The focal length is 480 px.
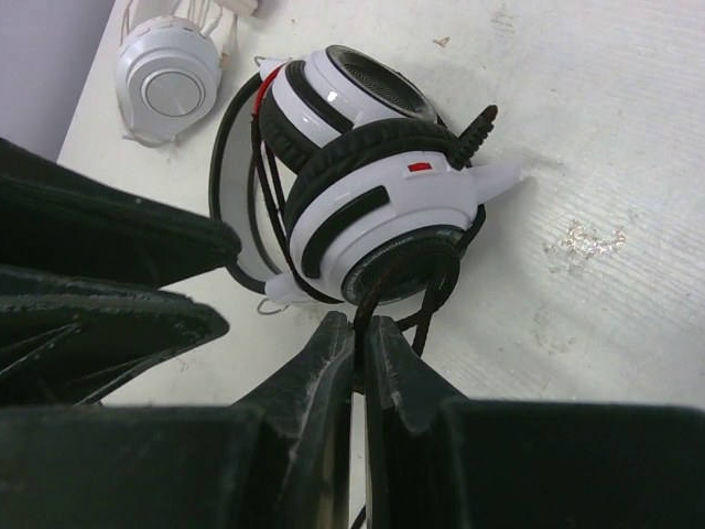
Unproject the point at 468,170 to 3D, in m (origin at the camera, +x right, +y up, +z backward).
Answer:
(0.054, 0.044, -0.221)

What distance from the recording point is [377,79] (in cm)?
24.2

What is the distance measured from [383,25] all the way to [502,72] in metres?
0.10

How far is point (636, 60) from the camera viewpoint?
8.92 inches

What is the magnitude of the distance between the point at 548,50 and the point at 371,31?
12.7 cm

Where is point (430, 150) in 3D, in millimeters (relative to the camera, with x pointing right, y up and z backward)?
(34, 50, -208)

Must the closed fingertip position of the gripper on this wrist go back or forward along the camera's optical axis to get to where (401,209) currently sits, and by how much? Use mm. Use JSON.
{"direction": "forward", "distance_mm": 51}

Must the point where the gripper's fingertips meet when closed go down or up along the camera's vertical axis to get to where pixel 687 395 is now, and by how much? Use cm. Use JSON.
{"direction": "down", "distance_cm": 3.9}

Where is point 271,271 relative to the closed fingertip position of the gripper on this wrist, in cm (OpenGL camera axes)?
(-6.0, 1.3, -19.8)

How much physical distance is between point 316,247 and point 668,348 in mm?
163

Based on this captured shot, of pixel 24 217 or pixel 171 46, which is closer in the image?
pixel 24 217

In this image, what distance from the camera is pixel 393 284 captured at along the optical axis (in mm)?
235

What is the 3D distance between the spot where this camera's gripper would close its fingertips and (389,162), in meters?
0.08

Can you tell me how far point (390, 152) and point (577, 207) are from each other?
10.5 centimetres

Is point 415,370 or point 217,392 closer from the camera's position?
point 415,370

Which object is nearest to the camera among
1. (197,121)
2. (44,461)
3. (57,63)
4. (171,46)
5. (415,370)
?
(44,461)

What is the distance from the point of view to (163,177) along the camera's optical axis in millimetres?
459

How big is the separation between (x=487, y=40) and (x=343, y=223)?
0.16 metres

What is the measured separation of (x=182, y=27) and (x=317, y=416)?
1.260ft

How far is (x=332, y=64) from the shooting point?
0.23 meters

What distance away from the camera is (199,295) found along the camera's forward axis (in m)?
0.41

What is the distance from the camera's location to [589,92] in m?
0.24

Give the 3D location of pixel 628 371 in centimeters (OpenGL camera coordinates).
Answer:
(12.8, -5.0, -21.5)

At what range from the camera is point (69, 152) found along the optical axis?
585 mm

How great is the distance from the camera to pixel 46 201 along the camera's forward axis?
0.14 m

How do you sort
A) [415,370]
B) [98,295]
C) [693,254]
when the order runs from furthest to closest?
[693,254] > [98,295] > [415,370]

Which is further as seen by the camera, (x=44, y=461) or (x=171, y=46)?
(x=171, y=46)
